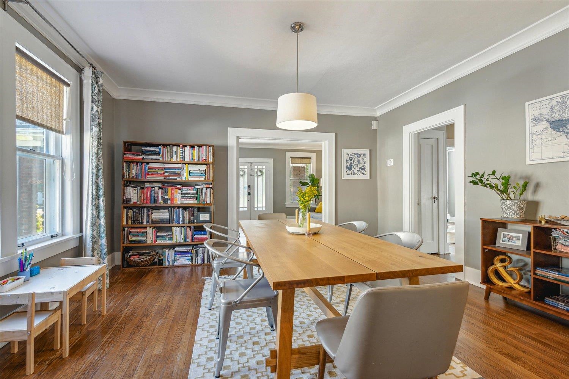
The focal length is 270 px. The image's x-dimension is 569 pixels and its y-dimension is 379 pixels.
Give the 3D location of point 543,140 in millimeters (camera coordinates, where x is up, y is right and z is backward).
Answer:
(440, 2341, -2471)

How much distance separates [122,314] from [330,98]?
154 inches

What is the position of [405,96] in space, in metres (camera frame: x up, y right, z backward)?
(1.44, 1.87, -4.21)

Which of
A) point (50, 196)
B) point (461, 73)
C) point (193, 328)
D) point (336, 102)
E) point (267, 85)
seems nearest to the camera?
point (193, 328)

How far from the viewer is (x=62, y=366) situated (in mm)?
1688

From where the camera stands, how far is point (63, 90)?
2760 millimetres

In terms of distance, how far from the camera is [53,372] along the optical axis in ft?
5.35

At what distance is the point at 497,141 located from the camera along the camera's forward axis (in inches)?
114

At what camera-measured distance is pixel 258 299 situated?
1.63 meters

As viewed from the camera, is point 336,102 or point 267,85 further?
point 336,102

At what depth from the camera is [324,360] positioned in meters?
1.42

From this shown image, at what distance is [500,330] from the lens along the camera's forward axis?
6.97 ft

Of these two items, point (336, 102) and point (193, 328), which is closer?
point (193, 328)

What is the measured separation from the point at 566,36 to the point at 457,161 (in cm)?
146

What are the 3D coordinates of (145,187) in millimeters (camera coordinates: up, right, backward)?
(24, -1973, -3895)

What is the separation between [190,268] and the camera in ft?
12.7

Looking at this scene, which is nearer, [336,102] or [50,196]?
[50,196]

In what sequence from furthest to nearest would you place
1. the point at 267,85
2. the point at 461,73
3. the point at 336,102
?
the point at 336,102 → the point at 267,85 → the point at 461,73

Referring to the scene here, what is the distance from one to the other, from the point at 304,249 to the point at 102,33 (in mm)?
2721

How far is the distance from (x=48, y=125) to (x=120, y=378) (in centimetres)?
227

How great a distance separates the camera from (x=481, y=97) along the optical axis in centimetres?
305

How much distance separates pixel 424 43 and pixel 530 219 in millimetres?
1978

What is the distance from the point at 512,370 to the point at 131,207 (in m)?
4.36
